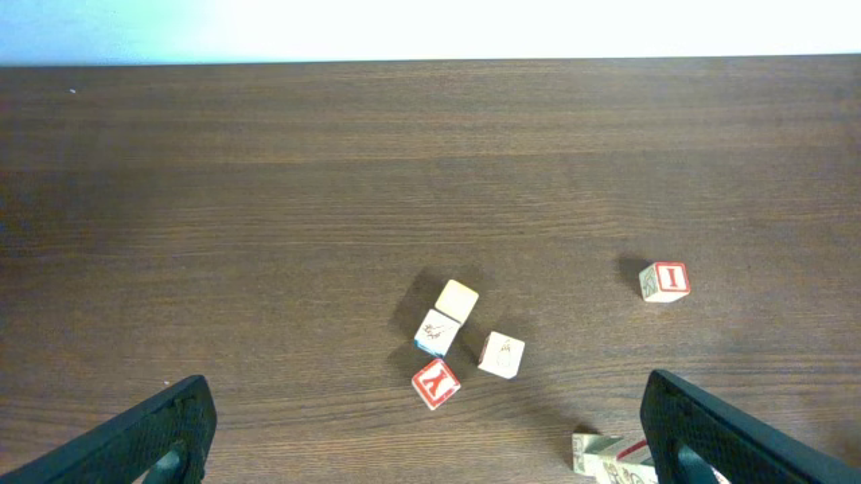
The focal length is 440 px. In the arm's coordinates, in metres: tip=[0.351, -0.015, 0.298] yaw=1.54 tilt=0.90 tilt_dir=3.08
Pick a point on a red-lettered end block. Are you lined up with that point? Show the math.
Red-lettered end block: pixel (435, 382)
Going straight down, the gripper lands at: (415, 434)
Gap right in the picture ≈ 0.015 m
Gap up in the picture ≈ 0.039 m
Picture right, in the arm's axes = (cos(yaw), sin(yaw)) = (cos(1.54), sin(1.54)) = (0.031, 1.000)
Picture up, in the arm's axes = (-sin(yaw), cos(yaw)) = (-1.000, 0.031)
Move = gap right × picture right + gap up × picture up = 0.015 × (0.031, 1.000) + 0.039 × (-1.000, 0.031) = (-0.039, 0.016) m
Goal = tip + move = (0.351, -0.015) + (-0.039, 0.016) = (0.312, 0.001) m
Distance to move = √((-0.039)² + 0.016²) = 0.042 m
Lined up (within 0.02 m)? 0.042 ≥ 0.02, so no
